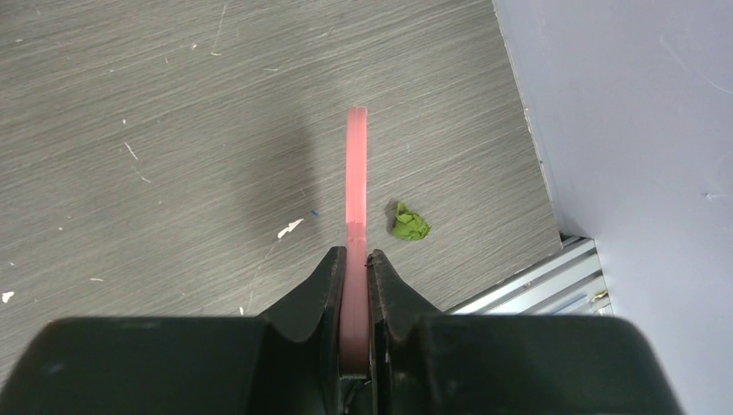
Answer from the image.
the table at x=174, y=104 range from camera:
31.9 cm.
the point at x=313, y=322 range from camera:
7.7 cm.
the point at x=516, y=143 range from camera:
40.8 cm.
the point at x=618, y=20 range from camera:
30.7 cm.
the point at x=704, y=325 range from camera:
35.9 cm.
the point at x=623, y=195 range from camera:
38.2 cm.
